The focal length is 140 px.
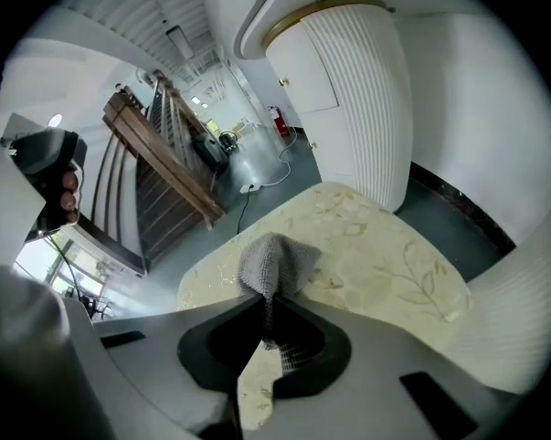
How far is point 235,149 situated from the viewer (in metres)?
2.941

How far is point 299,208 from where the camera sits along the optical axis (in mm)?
189

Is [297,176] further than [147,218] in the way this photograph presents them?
No

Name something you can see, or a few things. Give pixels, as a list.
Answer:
- cloth (272, 266)

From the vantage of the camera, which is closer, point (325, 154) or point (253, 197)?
point (325, 154)

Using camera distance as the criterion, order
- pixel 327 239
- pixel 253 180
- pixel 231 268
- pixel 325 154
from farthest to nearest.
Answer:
1. pixel 253 180
2. pixel 325 154
3. pixel 231 268
4. pixel 327 239

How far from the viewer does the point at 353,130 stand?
11.84 inches

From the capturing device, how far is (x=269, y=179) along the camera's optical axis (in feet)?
4.064

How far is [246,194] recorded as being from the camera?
4.074 ft

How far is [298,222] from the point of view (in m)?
0.175

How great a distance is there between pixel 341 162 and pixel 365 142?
0.102m

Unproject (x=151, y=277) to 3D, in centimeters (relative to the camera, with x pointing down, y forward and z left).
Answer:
(64.6, 115.6, 140.2)

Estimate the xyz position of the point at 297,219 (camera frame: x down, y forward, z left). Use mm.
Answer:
(-1, 178, -29)

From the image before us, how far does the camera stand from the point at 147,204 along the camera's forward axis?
1.450m

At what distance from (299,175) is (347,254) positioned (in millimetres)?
1031

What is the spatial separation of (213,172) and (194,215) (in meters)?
1.024

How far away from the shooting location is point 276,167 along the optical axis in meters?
1.346

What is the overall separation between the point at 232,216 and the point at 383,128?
3.515ft
